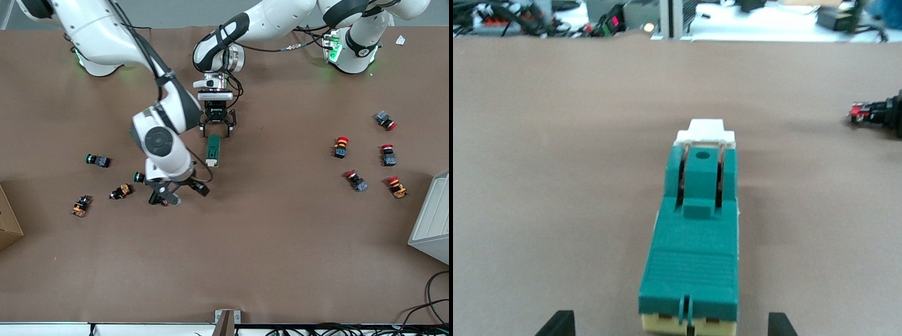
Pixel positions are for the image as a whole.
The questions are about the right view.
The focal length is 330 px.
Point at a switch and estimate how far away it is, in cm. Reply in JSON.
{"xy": [693, 245], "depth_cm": 15.8}
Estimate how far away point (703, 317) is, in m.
0.142
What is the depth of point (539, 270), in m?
0.186
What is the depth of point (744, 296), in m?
0.173
